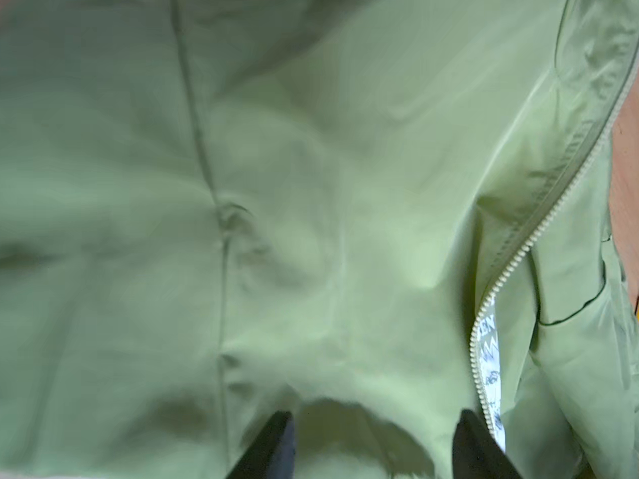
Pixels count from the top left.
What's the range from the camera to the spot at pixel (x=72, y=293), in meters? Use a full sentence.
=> Relative to the camera, the spot at pixel (x=72, y=293) sits at a depth of 0.149 m.
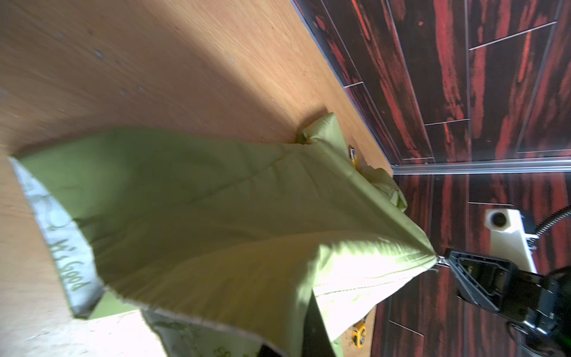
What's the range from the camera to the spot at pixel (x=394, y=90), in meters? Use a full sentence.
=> Relative to the camera, the spot at pixel (x=394, y=90) sits at a depth of 0.555 m.
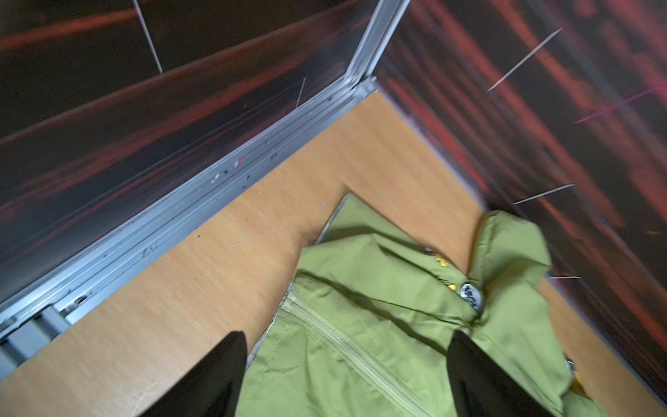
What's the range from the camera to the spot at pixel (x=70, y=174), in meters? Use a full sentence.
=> Relative to the camera, the spot at pixel (x=70, y=174) sits at a depth of 0.224 m.
